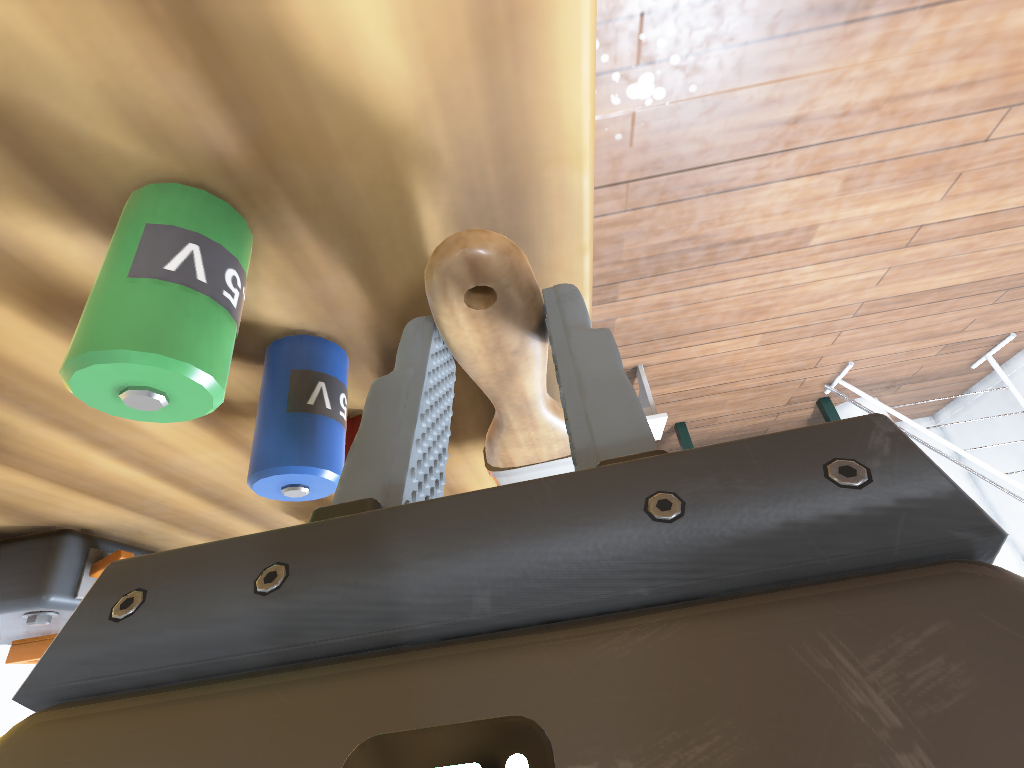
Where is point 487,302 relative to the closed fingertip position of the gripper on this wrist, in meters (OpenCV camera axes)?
(-0.002, -0.005, -0.022)

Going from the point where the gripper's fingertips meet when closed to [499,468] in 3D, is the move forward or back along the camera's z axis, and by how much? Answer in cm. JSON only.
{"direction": "forward", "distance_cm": 7.5}

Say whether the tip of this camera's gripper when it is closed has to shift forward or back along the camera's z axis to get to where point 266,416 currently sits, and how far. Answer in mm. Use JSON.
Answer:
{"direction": "forward", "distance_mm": 24}

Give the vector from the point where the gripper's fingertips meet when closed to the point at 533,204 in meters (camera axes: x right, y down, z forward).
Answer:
(0.011, -0.040, 0.004)

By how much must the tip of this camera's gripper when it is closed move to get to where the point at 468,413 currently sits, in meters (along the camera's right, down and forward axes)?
(-0.019, 0.033, 0.118)

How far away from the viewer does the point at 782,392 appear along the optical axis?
2.34 m

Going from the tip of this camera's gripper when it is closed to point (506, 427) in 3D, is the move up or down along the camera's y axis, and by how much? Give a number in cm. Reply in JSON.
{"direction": "down", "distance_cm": 3.4}

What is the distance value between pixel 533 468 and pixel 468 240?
134 mm

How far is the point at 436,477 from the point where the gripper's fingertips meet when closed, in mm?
56

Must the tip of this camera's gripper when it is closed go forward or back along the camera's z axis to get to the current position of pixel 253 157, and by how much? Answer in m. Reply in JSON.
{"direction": "back", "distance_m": 0.021}

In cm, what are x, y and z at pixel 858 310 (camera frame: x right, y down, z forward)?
(126.6, -26.9, 182.0)

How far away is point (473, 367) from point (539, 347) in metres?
0.02

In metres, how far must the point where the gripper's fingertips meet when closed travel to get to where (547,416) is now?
0.05

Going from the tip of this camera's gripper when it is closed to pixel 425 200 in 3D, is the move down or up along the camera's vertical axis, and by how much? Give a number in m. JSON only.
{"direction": "up", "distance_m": 0.038}

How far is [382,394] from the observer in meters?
0.12

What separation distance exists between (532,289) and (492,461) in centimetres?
11.1

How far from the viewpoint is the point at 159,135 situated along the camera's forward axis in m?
0.12

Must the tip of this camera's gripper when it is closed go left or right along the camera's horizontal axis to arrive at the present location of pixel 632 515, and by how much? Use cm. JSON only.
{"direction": "right", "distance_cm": 1.9}

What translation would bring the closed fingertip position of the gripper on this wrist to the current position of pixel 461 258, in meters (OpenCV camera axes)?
(-0.007, -0.013, -0.035)

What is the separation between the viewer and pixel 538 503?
64 millimetres
